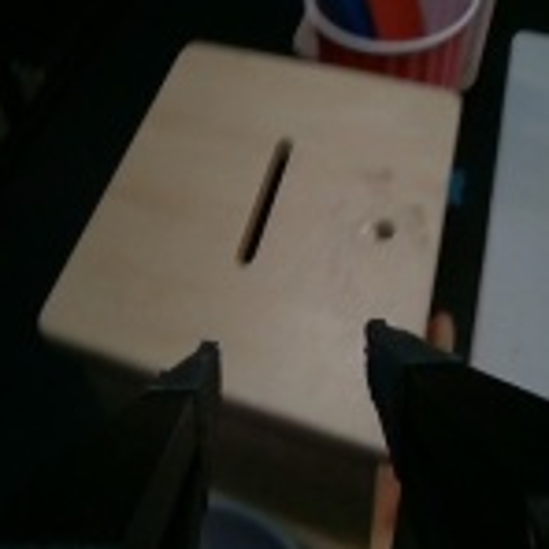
### Report the depth value at the surface at (506, 165).
(A) 248 millimetres
(B) 427 millimetres
(B) 427 millimetres

### how far away is the surface at (179, 484) from the surface at (528, 372)
(A) 709 millimetres
(B) 454 millimetres
(C) 291 millimetres
(D) 186 millimetres
(C) 291 millimetres

### So how far is the surface at (406, 417) from the surface at (521, 421)?
(A) 16 millimetres
(B) 63 millimetres
(C) 32 millimetres
(C) 32 millimetres

### The surface at (406, 417) vs the surface at (113, 443), which is nearer the lens?
(A) the surface at (113, 443)
(B) the surface at (406, 417)
(A) the surface at (113, 443)

### Quick sanity check: the surface at (528, 372) more than 650 millimetres out from the camera?
(A) No
(B) Yes
(A) No

